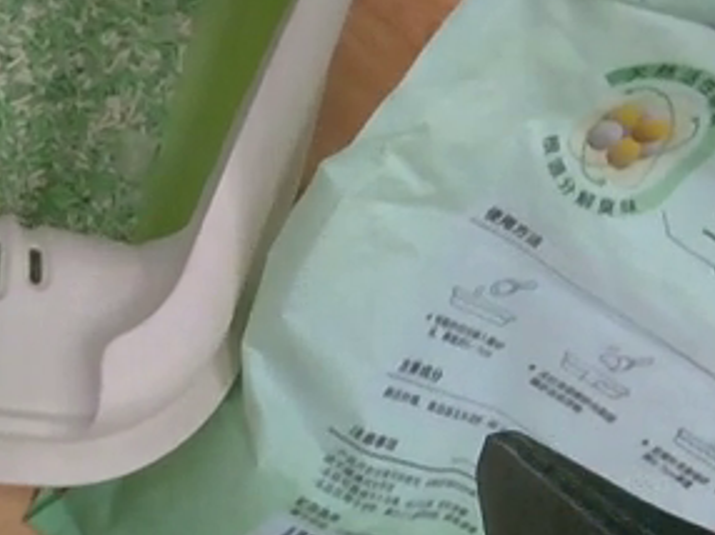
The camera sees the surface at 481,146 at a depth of 26.1 cm.
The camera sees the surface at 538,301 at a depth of 29.6 cm.
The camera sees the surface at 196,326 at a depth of 27.3 cm.
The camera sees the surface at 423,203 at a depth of 26.9 cm.
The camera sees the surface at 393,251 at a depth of 27.3 cm.
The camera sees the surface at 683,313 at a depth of 29.6 cm.
